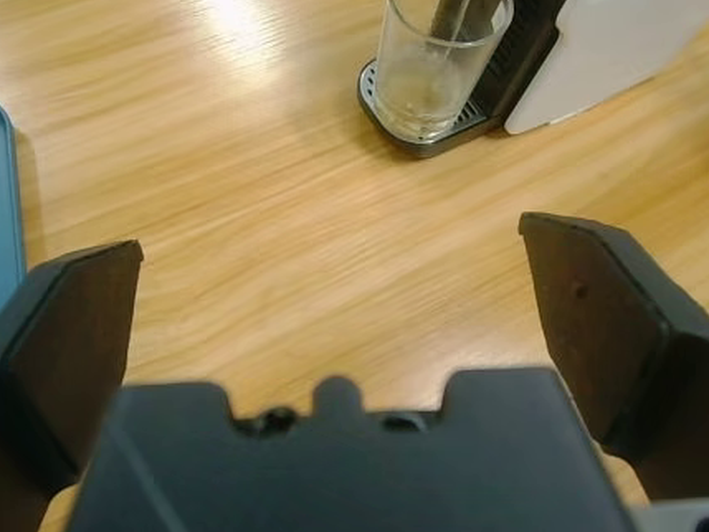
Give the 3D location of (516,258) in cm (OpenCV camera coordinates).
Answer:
(11.2, -0.5, 35.0)

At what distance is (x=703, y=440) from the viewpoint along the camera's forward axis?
2.91 inches

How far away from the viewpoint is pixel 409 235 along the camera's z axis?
344mm

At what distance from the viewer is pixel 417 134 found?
348mm

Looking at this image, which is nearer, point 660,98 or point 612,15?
point 612,15

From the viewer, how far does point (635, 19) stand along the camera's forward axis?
12.59 inches

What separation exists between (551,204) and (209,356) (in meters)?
0.266

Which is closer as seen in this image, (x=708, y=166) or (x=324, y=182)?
(x=324, y=182)

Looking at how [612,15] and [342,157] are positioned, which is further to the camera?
[342,157]

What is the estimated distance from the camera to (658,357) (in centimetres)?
7.7

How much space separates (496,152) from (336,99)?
0.426ft

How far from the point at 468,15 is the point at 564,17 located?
62 mm

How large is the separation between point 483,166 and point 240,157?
0.181m

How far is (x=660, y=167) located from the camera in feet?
1.324

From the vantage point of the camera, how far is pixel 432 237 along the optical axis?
347 mm

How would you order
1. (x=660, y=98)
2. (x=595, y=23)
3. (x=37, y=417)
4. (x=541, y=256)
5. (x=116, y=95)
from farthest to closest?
(x=660, y=98)
(x=116, y=95)
(x=595, y=23)
(x=541, y=256)
(x=37, y=417)

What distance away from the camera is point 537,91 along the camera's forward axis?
34.2 cm

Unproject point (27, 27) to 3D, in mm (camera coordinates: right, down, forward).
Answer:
(-253, -185, 367)

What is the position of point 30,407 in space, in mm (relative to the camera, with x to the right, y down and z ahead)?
(-51, 22, 73)

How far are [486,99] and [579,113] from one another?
4.11 inches

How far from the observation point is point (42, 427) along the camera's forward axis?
0.249 feet

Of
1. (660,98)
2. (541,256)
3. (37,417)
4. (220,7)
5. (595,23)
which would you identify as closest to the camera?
(37,417)

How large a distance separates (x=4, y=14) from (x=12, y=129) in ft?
0.402
